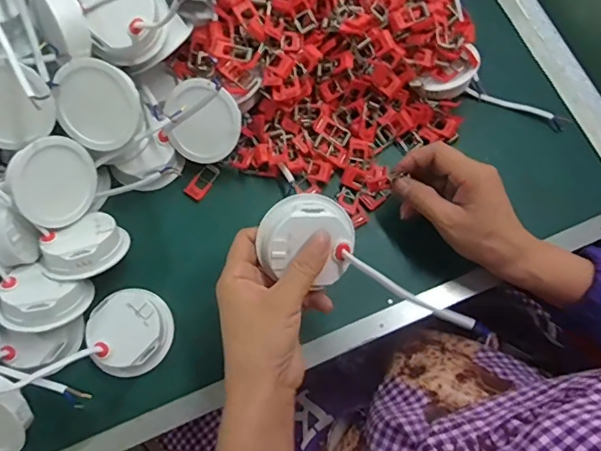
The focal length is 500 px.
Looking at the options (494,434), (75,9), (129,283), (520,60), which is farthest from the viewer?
(520,60)

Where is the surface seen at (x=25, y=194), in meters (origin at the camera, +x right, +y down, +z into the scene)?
(-0.211, -0.024, 0.386)

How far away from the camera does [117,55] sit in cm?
41.6

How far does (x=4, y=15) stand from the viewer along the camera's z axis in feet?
1.32

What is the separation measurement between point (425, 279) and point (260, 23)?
27.6cm

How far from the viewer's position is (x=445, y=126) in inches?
18.85

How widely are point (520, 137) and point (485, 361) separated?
0.22 meters

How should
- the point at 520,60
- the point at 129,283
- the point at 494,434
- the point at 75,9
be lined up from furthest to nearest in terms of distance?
the point at 520,60
the point at 129,283
the point at 75,9
the point at 494,434

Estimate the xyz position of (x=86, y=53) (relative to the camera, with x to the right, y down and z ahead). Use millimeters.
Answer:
(-171, -138, 402)

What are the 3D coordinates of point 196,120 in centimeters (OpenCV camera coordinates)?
(-9.4, -9.5, 45.4)

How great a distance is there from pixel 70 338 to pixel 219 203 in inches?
6.74

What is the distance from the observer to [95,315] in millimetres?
418

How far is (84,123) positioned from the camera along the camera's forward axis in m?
0.42

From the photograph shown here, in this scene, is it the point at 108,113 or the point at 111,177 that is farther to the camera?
the point at 111,177

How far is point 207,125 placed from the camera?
1.479 ft

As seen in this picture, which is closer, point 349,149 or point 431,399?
point 431,399

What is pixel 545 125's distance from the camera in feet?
1.63

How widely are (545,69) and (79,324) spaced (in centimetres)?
51.7

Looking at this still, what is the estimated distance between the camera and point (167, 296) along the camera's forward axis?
0.44 m

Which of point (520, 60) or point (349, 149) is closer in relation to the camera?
point (349, 149)

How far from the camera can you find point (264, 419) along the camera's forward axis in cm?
32.4

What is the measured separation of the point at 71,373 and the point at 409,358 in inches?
11.47

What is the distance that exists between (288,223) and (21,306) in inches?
8.61
